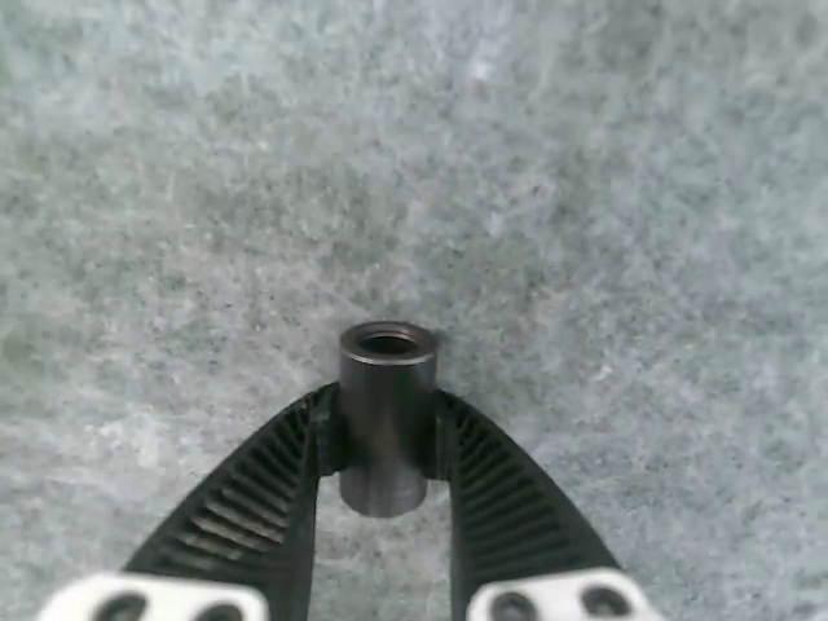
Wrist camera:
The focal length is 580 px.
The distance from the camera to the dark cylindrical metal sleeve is 11 cm.
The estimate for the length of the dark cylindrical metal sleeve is 4 cm.
